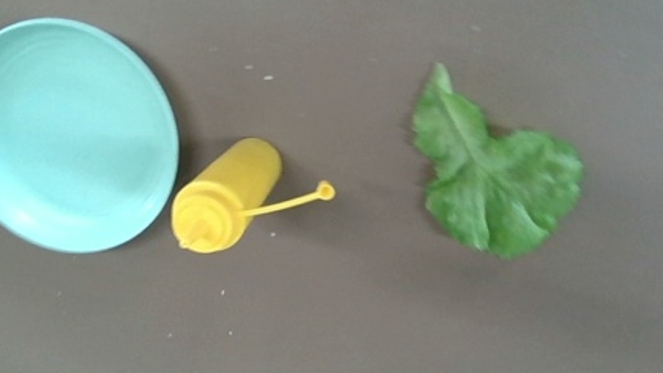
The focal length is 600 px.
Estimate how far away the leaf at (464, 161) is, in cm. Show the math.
Real span ≈ 14.4 cm
Edges: (412, 129), (557, 220)
Apparent span = √((557 - 412)² + (220 - 129)²) = 171 px
Depth = focal length × real span / apparent span = 600 × 14.4 / 171 = 50.5 cm
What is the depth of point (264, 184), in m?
0.43
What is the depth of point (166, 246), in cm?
54.2
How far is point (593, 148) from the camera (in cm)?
47.7
